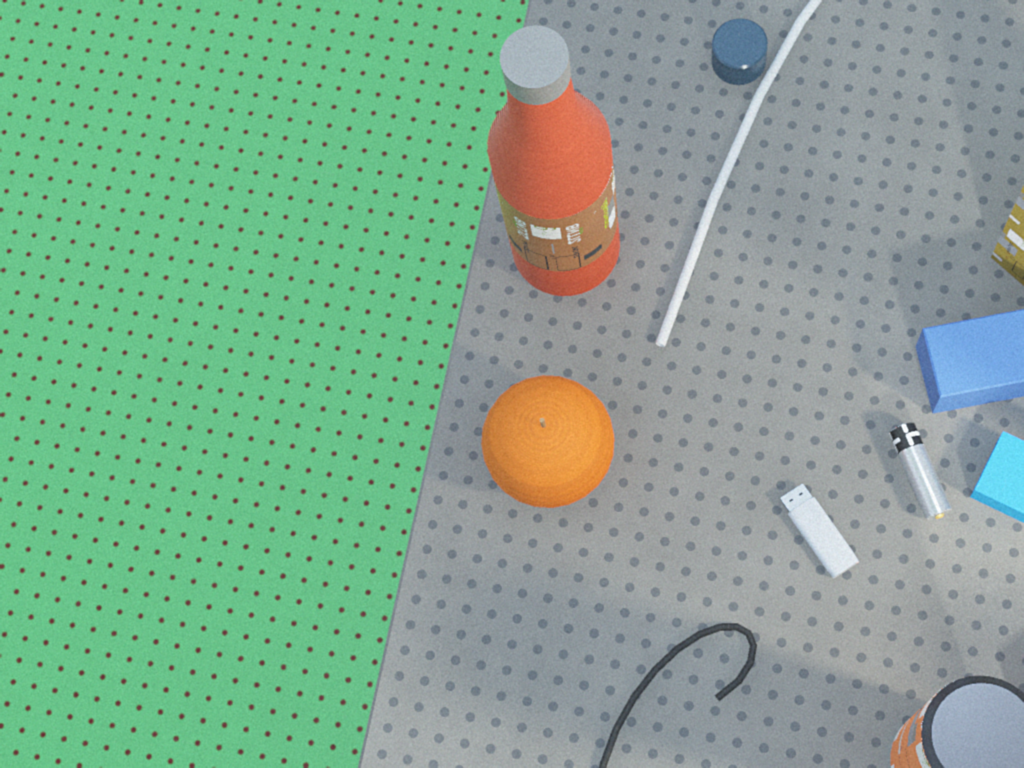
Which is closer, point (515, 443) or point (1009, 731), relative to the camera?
point (1009, 731)

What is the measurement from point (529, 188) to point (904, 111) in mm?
265

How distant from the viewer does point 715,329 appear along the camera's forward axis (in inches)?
39.67

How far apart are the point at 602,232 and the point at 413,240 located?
2.681ft

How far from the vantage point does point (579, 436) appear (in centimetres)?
93.6

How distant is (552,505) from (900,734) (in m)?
0.206

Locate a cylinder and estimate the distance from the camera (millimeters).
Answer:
(739, 51), 1028 millimeters

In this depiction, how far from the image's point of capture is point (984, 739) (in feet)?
2.638

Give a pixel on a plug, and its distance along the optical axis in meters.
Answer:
(819, 531), 0.964 meters

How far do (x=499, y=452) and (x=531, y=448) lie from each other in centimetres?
1.9

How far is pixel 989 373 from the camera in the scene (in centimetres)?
95.4

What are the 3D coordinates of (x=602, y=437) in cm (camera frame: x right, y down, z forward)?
(4.6, 2.7, 94.5)

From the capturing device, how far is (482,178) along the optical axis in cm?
177.1

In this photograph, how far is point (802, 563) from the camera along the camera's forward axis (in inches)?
38.08

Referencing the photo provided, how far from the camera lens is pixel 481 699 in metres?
0.962

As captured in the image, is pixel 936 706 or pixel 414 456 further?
pixel 414 456

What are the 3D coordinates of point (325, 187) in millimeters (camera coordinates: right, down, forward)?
(-179, -189, 1783)

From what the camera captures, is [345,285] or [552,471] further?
[345,285]

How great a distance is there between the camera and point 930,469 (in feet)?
3.157
